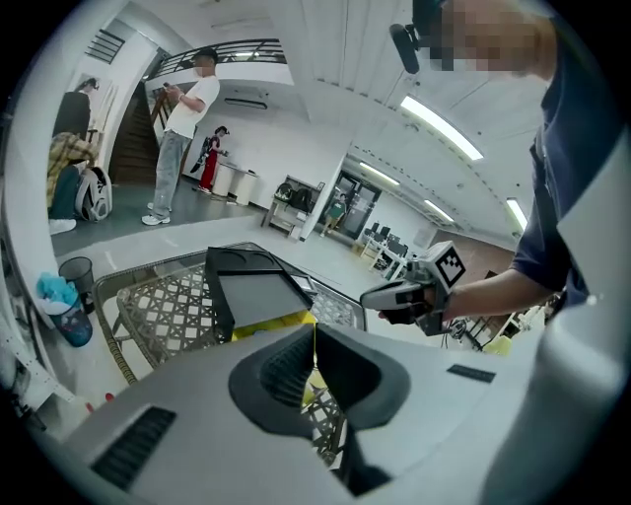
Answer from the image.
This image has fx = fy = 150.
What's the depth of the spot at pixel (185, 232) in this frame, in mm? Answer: About 1277 millimetres.
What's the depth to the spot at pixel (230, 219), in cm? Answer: About 201.8 centimetres.
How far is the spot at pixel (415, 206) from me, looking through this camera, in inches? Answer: About 174.2 inches.
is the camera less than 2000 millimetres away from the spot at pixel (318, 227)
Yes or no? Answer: No.
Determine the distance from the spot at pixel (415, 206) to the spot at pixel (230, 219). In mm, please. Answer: About 5380 millimetres.
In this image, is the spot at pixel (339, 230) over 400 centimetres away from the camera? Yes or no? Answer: Yes.
